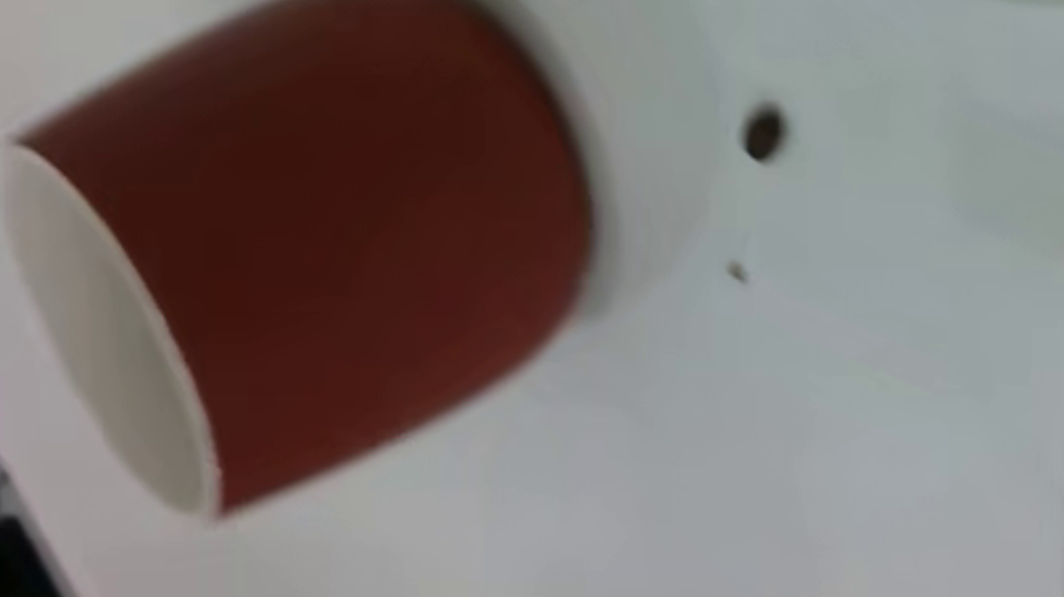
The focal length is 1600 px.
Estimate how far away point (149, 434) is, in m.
0.313
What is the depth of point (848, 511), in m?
0.309
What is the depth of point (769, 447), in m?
0.320
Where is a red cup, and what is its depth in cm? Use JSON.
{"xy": [299, 233], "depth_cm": 27.8}
